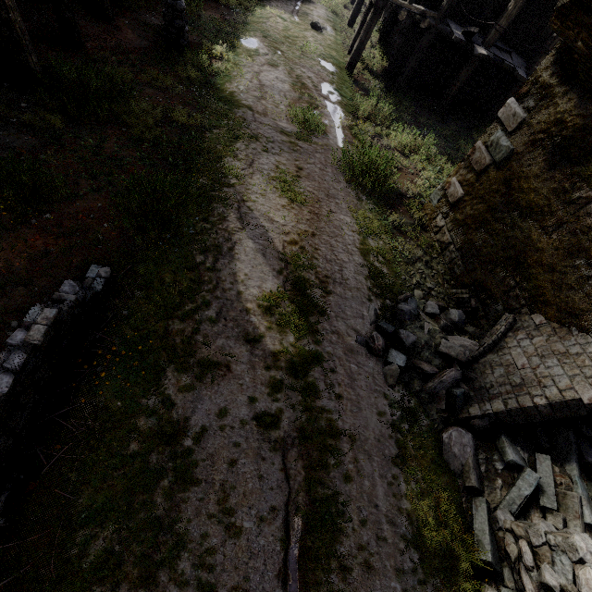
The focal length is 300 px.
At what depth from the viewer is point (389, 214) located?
794cm

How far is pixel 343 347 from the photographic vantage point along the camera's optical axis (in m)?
4.86

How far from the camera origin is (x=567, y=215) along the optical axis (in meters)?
4.80

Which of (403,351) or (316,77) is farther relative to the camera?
(316,77)

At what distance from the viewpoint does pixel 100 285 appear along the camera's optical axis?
427cm

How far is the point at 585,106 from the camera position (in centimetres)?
469

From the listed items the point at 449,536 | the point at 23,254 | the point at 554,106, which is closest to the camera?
the point at 449,536

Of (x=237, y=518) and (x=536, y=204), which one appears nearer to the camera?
(x=237, y=518)

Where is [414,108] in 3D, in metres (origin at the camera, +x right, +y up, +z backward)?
(5.59, 8.80, -13.91)

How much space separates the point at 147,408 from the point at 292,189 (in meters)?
5.54

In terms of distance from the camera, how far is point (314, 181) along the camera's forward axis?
24.9 feet

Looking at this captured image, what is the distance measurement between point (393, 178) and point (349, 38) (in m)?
13.0

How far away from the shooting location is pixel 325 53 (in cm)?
1355

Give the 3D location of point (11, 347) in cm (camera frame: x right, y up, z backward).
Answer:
(-282, -51, -293)

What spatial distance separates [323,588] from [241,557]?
2.92 feet

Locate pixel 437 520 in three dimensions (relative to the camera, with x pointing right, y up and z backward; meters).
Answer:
(1.82, -2.88, -3.79)

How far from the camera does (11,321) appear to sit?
386cm

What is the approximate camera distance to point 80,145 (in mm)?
6102

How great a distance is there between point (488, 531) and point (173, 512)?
12.5ft

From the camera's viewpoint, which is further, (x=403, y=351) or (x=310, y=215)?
(x=310, y=215)

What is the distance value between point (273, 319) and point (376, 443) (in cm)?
233

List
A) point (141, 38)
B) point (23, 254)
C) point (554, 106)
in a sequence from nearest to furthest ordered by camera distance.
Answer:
point (23, 254) < point (554, 106) < point (141, 38)

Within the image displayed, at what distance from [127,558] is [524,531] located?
435 cm
